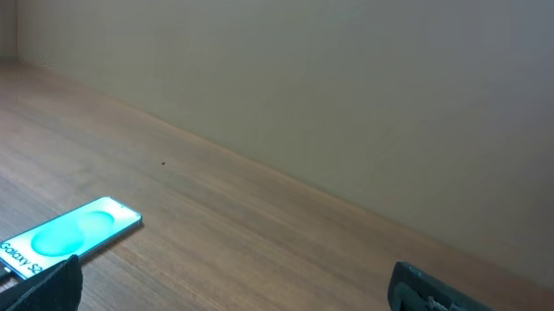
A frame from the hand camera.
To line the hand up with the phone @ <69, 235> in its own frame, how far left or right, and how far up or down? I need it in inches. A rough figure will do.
Left: 7 in, then down: 6 in.
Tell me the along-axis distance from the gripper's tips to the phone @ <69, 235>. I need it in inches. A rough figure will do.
8 in.
